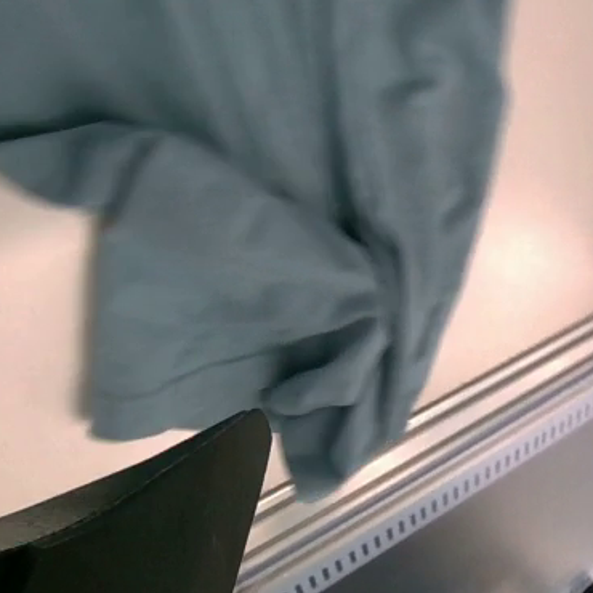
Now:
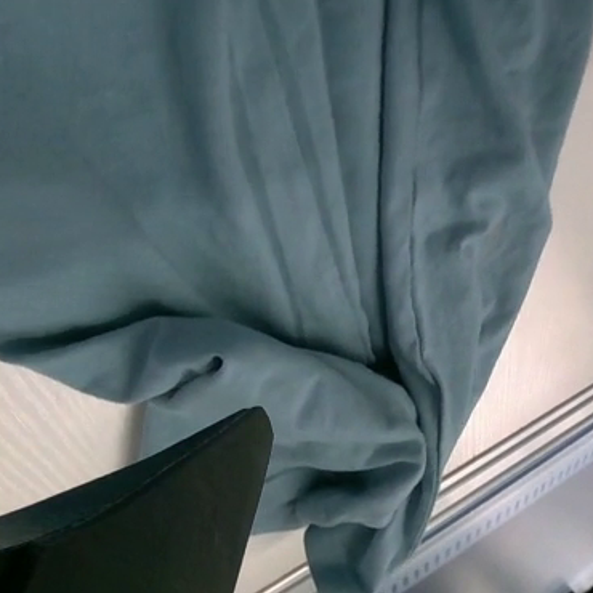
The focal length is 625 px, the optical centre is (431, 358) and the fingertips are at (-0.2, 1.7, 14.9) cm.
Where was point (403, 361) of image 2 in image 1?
[358, 218]
